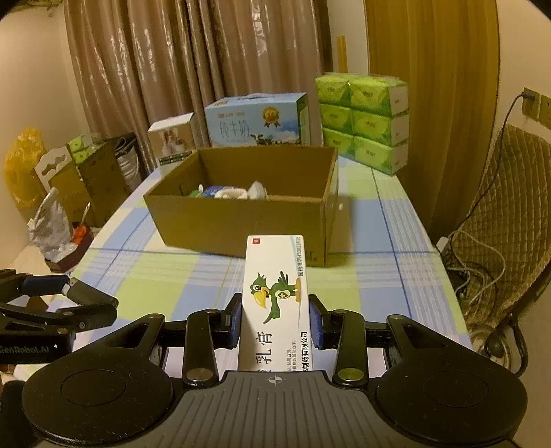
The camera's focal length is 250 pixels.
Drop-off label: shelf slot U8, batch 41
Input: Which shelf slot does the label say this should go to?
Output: Shelf slot U8
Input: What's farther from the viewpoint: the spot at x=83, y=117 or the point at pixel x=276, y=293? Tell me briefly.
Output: Looks like the spot at x=83, y=117.
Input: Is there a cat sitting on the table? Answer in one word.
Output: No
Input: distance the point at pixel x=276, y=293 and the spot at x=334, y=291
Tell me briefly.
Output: ~274 mm
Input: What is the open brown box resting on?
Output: The open brown box is on the pale table.
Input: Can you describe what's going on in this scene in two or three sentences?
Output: A black gripper holds a flat white item with a colourful printed design above a pale table. An open brown box with something white inside sits on the table, with other boxes behind it. Curtains and a plain wall are in the background.
